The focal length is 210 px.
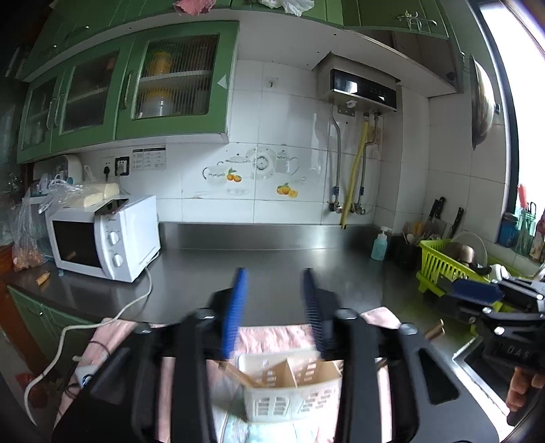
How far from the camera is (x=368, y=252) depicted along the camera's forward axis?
39.61 inches

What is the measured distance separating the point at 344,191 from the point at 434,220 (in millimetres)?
523

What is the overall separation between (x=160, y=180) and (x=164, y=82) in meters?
0.448

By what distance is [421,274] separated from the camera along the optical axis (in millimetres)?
634

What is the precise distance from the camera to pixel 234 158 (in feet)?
2.873

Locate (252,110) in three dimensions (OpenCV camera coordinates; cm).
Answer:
(-9.8, -48.1, 83.1)

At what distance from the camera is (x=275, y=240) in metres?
0.987

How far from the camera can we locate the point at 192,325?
0.065 meters

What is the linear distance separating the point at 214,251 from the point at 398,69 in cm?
115.9

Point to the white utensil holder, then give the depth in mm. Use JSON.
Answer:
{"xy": [290, 392], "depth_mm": 183}

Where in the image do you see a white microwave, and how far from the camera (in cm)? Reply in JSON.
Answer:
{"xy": [106, 237], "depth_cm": 49.6}

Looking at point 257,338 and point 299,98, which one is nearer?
point 257,338

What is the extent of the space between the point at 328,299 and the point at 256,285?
0.624 meters

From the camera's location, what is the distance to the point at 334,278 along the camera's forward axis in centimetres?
75.0

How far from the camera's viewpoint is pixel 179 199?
2.858ft

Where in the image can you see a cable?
[102,324]

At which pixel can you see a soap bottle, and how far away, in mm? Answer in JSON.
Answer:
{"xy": [379, 244], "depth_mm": 908}

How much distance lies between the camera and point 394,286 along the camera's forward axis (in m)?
0.685

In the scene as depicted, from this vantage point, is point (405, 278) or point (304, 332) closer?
point (304, 332)

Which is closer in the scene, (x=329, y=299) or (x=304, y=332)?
(x=329, y=299)

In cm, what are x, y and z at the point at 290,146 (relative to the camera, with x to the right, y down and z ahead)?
(7.2, -33.4, 90.5)
